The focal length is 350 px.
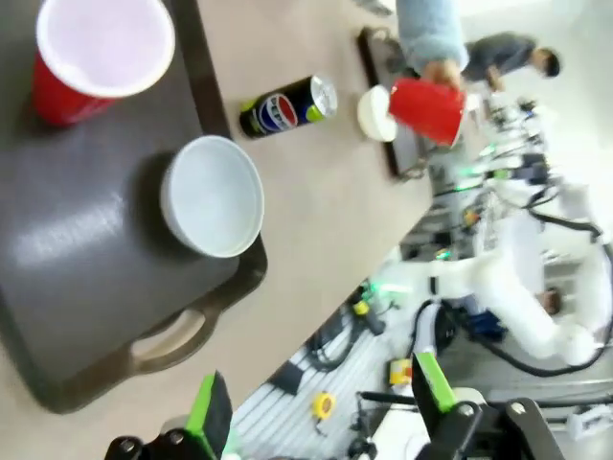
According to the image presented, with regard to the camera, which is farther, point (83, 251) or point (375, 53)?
point (375, 53)

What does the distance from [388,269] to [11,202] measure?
3.331 ft

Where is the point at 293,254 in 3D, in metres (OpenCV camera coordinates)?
(-0.007, 0.024, 0.492)

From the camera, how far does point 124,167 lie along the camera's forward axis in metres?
0.29

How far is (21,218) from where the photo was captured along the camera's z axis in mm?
211

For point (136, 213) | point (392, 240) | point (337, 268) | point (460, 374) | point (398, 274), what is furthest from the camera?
point (460, 374)

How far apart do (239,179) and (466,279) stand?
0.79m

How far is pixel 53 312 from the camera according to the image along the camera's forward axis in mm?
229

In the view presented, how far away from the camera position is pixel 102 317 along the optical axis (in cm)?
26.7

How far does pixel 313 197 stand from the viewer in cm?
54.1

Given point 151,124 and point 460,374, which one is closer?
point 151,124

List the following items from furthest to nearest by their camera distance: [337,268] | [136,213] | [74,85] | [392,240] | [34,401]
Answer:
1. [392,240]
2. [337,268]
3. [136,213]
4. [34,401]
5. [74,85]

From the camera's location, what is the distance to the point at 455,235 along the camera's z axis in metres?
2.50

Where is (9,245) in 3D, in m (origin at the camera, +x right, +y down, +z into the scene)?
(-0.223, 0.006, 0.201)

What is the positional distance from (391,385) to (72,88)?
124.1 centimetres

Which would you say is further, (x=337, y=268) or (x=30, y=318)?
(x=337, y=268)

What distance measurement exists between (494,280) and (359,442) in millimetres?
606

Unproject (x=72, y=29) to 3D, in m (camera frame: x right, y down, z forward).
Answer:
(-0.159, -0.147, 0.175)

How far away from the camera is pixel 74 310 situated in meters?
0.25

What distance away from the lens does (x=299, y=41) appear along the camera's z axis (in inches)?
20.94

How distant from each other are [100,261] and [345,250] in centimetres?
42.2

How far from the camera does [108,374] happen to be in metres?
0.25

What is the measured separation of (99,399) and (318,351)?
57.6cm
